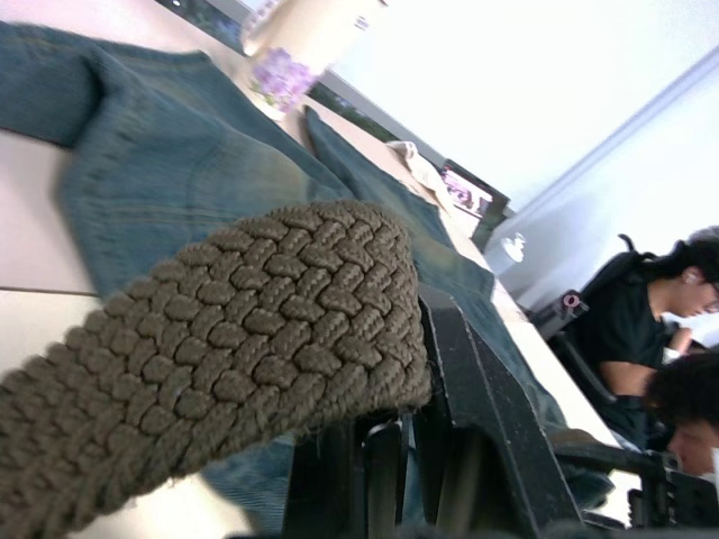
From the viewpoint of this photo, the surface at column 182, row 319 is 6 centimeters away.
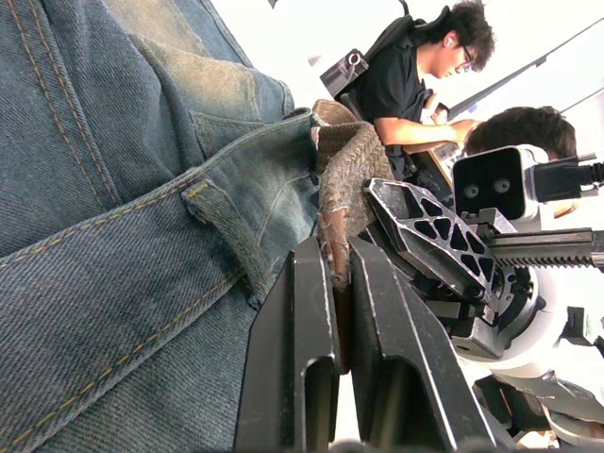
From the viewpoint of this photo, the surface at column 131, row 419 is 10 centimeters away.
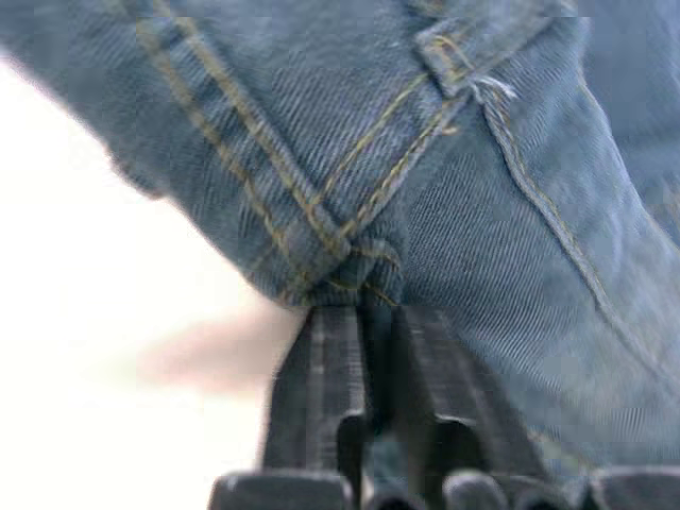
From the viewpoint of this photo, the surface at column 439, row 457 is 6 centimeters away.
